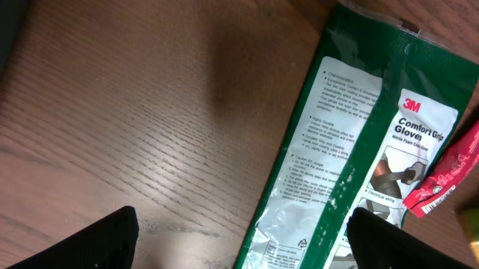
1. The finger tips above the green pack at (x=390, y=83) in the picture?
No.
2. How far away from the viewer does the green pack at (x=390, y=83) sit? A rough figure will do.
Around 188 mm.
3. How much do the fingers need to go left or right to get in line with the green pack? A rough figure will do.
Right 117 mm.
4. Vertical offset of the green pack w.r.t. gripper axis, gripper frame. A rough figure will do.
Up 25 mm.
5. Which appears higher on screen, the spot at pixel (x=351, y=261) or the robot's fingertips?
The robot's fingertips.
